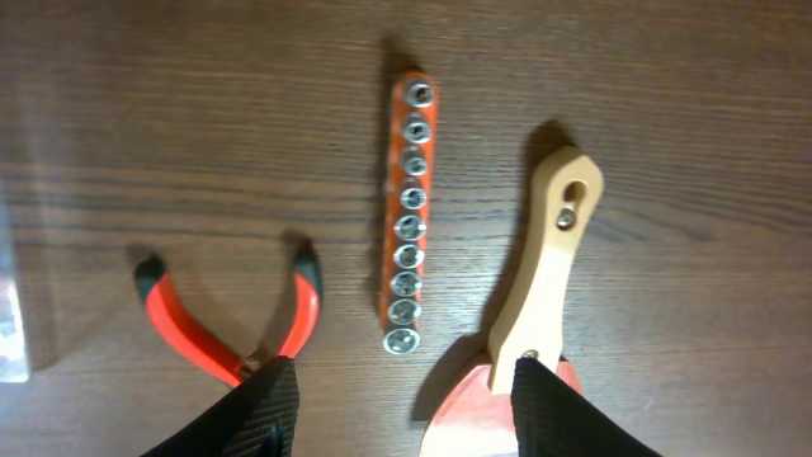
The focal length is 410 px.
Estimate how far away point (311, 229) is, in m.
0.183
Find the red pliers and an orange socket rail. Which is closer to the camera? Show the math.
Red pliers: pixel (179, 329), depth ≈ 18.1 cm
Orange socket rail: pixel (415, 94), depth ≈ 15.4 cm
Compare the depths: 15.4 < 18.1
Closer to the camera: orange socket rail
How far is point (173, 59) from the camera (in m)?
0.149
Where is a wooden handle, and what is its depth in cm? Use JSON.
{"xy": [567, 178], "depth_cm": 17.1}
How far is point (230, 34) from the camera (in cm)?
14.8
